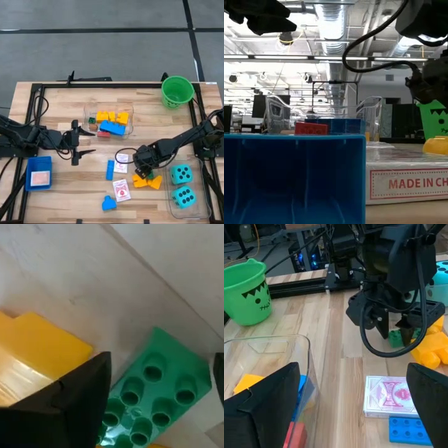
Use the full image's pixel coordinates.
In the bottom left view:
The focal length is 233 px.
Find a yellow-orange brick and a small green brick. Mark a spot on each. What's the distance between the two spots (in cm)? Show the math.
Yellow-orange brick: pixel (13, 357), depth ≈ 8.5 cm
Small green brick: pixel (156, 393), depth ≈ 9.7 cm
Gap in the image plane ≈ 5.6 cm
Depth gap = 9.7 - 8.5 = 1.2 cm
Distance = √(gap in the image plane² + depth gap²) = √(5.6² + 1.2²) = 5.7 cm
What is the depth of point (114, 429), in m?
0.103
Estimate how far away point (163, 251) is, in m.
0.092
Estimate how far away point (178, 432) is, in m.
0.126
